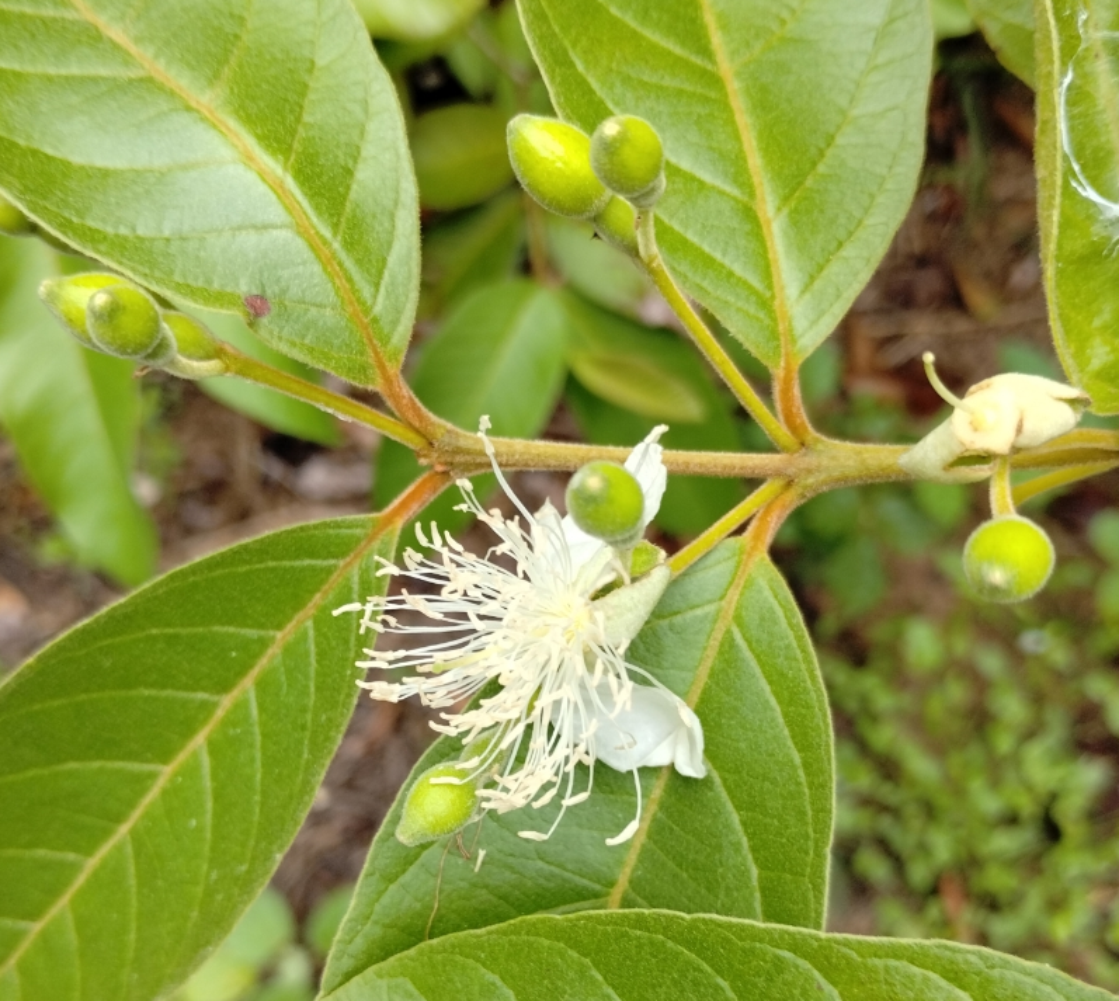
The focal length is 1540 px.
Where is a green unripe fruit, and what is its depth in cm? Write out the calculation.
Pixel: (555, 166)
Endpoints: (515, 117), (594, 215)
Apparent size = sqrt((594 - 515)**2 + (215 - 117)**2) = 126 px
True size ~ 1.0 cm
Depth = focal length * true size / apparent size = 1540 * 1.0 / 126 = 12.2 cm
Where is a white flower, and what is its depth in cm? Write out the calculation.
Pixel: (537, 654)
Endpoints: (461, 482), (633, 831)
Apparent size = sqrt((633 - 461)**2 + (831 - 482)**2) = 389 px
True size ~ 3.5 cm
Depth = focal length * true size / apparent size = 1540 * 3.5 / 389 = 13.9 cm
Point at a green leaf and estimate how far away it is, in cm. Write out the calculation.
Pixel: (681, 817)
Endpoints: (327, 990), (820, 687)
Apparent size = sqrt((820 - 327)**2 + (990 - 687)**2) = 579 px
True size ~ 5.1 cm
Depth = focal length * true size / apparent size = 1540 * 5.1 / 579 = 13.6 cm
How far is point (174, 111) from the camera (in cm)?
13.2
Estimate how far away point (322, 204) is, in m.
0.13
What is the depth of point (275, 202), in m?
0.13
